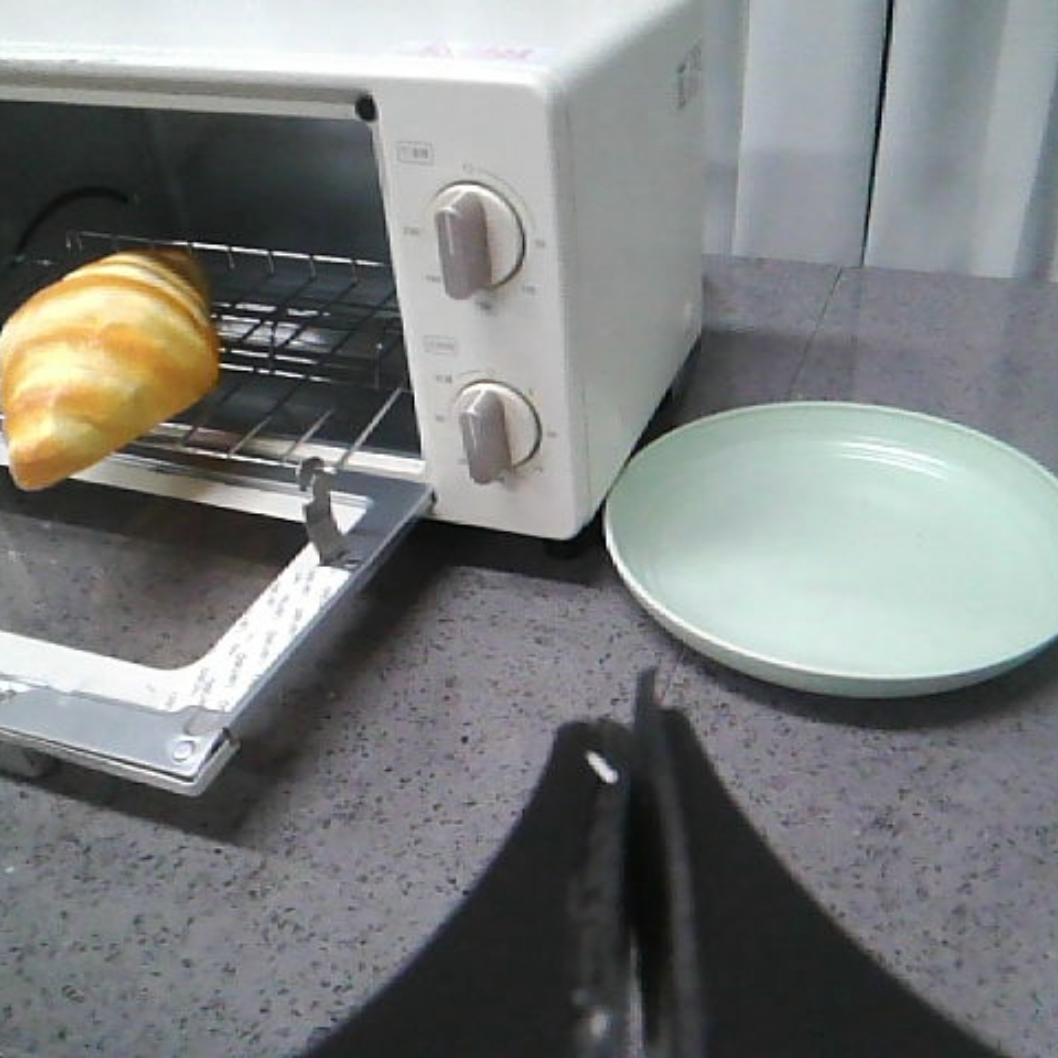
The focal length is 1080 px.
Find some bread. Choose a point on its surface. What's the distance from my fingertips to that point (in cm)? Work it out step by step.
Where the fingertips would meet: pixel (634, 801), depth ≈ 11.7 cm
Bread: pixel (111, 351), depth ≈ 40.6 cm
Ahead = object depth - fingertip depth = 40.6 - 11.7 = 28.9 cm
Right of the fingertips ≈ -18.7 cm
Down from the fingertips ≈ -8.8 cm
Total distance = √(ahead² + right² + down²) = √(28.9² + (-18.7)² + (-8.8)²) = 35.5 cm
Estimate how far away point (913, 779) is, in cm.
36.3
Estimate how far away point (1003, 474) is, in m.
0.478
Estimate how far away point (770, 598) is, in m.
0.437
